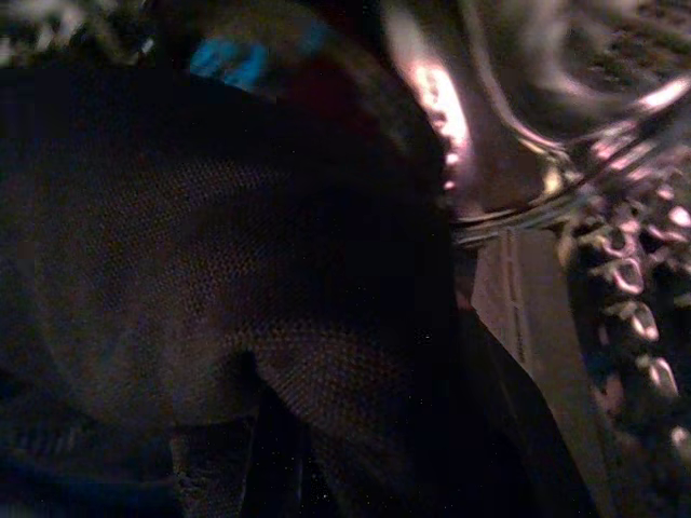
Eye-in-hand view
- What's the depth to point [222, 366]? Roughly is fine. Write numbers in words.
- eight centimetres
